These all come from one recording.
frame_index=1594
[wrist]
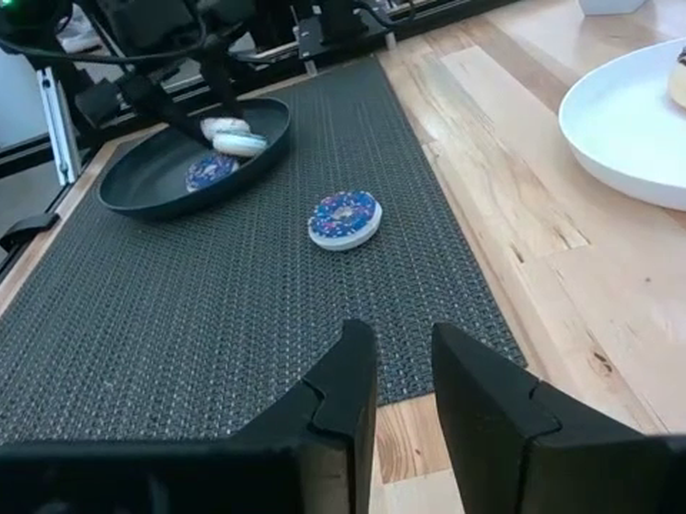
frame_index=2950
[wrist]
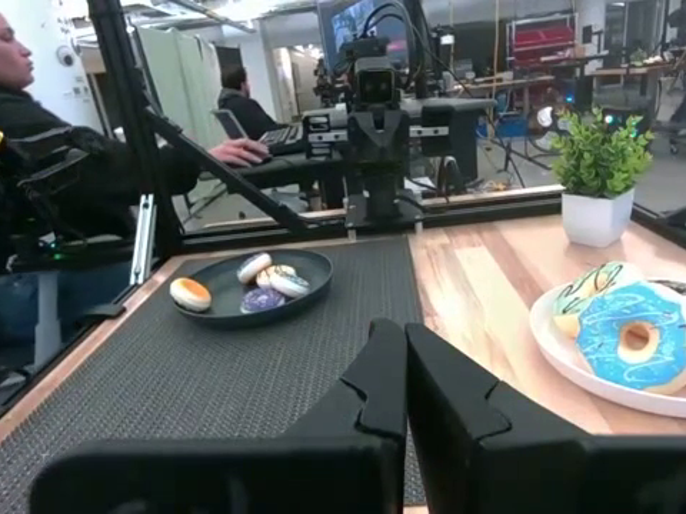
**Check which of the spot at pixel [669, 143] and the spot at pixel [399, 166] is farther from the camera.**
The spot at pixel [669, 143].

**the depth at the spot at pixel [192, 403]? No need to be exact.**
39 cm.

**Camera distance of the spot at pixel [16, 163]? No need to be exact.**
75 cm.

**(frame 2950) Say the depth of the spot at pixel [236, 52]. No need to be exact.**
367 cm.

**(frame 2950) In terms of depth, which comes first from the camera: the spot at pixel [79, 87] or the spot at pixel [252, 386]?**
The spot at pixel [252, 386].

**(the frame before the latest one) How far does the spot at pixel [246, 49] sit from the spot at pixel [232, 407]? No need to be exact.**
57 cm.

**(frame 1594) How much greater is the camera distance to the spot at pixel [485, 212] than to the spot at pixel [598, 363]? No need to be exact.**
10 cm.

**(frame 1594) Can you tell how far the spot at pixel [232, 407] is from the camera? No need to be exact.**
23 cm.

